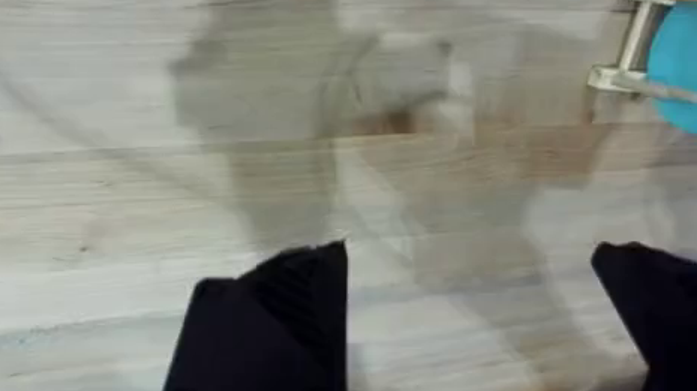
Input: Depth reading at point column 547, row 297?
Output: 0.538 metres
Input: Point column 448, row 5 — depth?
Output: 0.400 metres
Input: What distance is point column 161, row 228 from the camera at?
Output: 0.411 metres
Input: what depth is point column 42, row 89 at
Output: 0.355 metres
Input: Is point column 66, row 264 less than 0.64 metres from the camera? Reply YES or NO.
Output: YES
Input: Determine the distance from point column 161, row 228 to point column 448, row 5.
Output: 0.269 metres
